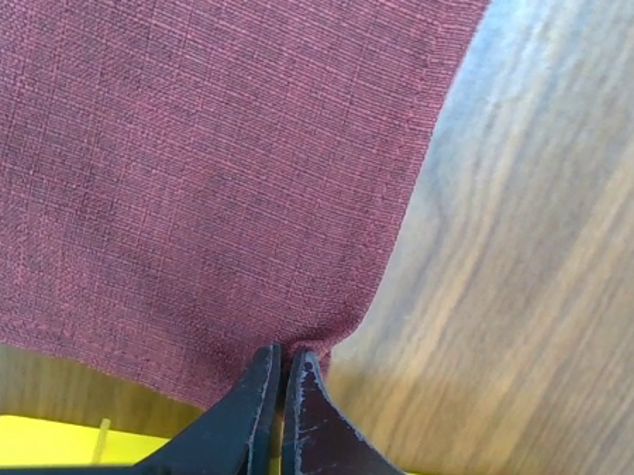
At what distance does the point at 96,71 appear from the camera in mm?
136

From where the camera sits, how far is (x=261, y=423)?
0.306 ft

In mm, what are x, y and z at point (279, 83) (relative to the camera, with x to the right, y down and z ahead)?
(-10, -39, 144)

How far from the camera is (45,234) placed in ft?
0.48

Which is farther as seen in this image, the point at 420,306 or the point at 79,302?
the point at 420,306

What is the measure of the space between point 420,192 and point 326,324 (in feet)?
0.16

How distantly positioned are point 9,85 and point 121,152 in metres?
0.03

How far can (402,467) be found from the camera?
207 mm

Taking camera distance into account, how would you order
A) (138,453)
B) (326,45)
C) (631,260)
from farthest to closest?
1. (631,260)
2. (138,453)
3. (326,45)

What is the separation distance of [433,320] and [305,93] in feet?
0.28

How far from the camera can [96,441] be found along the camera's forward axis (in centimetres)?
16.4

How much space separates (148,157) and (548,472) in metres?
0.20

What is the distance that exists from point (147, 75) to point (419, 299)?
105 mm

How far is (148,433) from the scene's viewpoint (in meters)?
0.18

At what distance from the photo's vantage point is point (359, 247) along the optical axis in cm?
16.4

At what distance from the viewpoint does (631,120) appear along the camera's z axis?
0.17m

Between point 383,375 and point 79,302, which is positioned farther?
point 383,375

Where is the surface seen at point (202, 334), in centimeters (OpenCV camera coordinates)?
(-3.5, 2.9, 16.4)

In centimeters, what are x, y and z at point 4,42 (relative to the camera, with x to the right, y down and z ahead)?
(-7.3, -4.6, 13.1)

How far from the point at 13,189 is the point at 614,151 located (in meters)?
0.17

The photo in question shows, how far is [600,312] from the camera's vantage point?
193 mm

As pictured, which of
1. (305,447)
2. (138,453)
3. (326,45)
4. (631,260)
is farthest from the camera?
(631,260)

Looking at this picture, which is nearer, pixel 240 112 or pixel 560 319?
pixel 240 112
